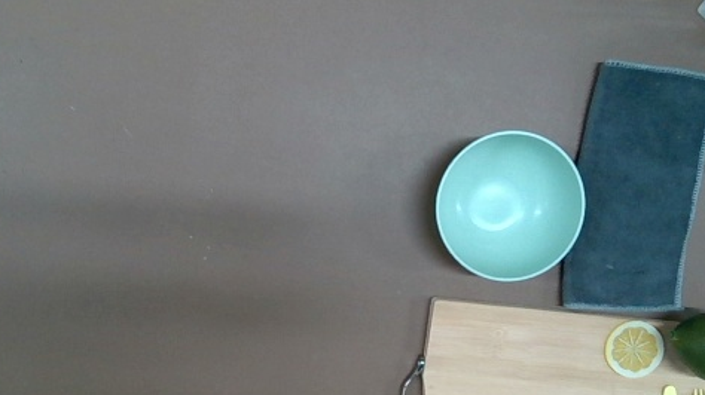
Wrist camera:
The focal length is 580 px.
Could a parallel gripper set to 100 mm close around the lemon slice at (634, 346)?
Yep.
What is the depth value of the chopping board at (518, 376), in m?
0.569 m.
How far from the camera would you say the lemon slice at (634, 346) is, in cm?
56.5 cm.
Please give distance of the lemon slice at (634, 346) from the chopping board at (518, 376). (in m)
0.118 m.
